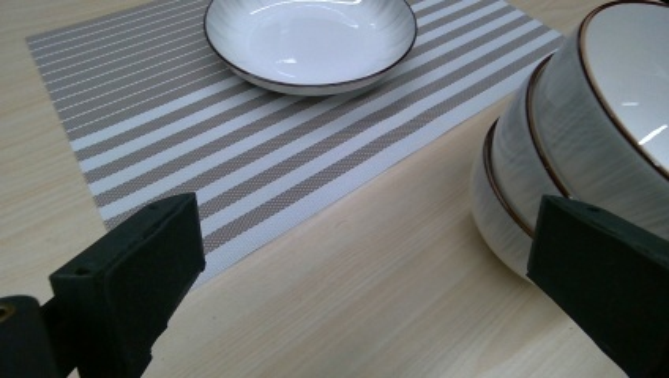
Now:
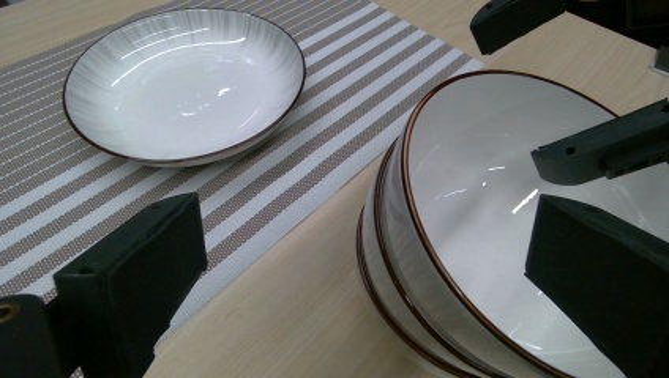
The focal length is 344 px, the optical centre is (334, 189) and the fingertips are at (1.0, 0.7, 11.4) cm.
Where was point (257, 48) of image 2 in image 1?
[365, 8]
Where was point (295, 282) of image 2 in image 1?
[399, 207]
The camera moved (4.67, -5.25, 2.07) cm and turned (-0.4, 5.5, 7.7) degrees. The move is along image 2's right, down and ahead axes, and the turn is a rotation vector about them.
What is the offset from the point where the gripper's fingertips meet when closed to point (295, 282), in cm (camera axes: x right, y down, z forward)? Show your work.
Match in image 1: (399, 207)
Lens distortion: small
With the camera's turn undone = (399, 207) rotated by (0.4, -5.5, -7.7) degrees = (367, 198)
Disparity in y = 198 − 282 = -84 px
Pixels from centre = 198 − 189 = 9 px
Depth = (focal length × move down − pixels from centre × move ahead) / disparity = (344 × (-5.25) − 9 × 2.07) / (-84) = (-1806 − 18.63) / (-84) = -1824.63 / (-84) = 21.7 cm
Right of the camera = (x − centre x) × depth / focal length = (295 − 334) × 21.7 / 344 = -2.5 cm
Down from the camera = (y − centre y) × depth / focal length = (282 − 189) × 21.7 / 344 = 5.9 cm
From the fingertips = (right, down, depth) − fingertips = (-2.5, 5.9, 21.7) − (1.0, 0.7, 11.4) = (-3.5, 5.2, 10.3) cm
If I closed now, would that point be between the fingertips? no
